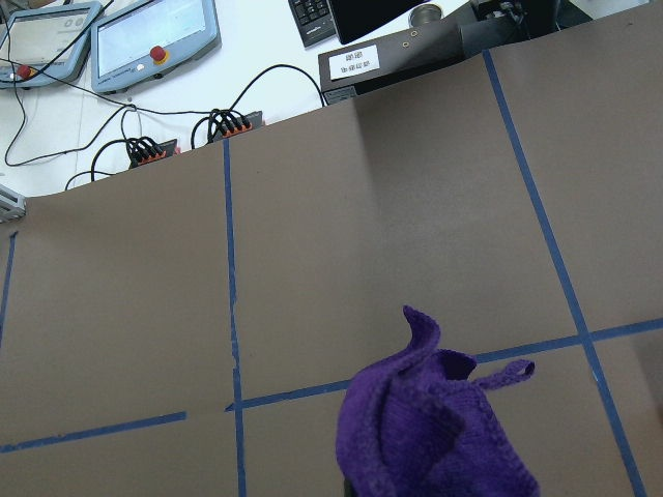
What's the camera depth reading for the spot at (18, 167)? 101.9 cm
What's the camera depth reading for the spot at (16, 447)? 65.8 cm
What's the camera depth reading for the spot at (224, 62)? 94.5 cm
